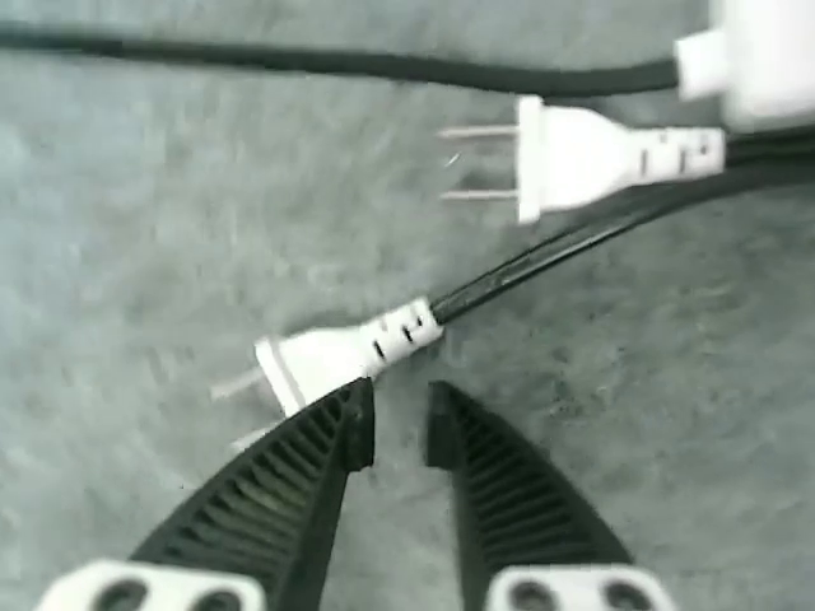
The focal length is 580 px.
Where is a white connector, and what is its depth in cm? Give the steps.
Position in the image: (578, 158)
Endpoints: (568, 107), (593, 202)
Size in the image = √((593 - 568)² + (202 - 107)²) = 98 px
Physical size ≈ 2.0 cm
Depth = focal length × physical size / size in the image = 580 × 2.0 / 98 = 11.8 cm
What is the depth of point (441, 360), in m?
0.139
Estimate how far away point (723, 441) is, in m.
0.124
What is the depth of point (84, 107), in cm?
16.5
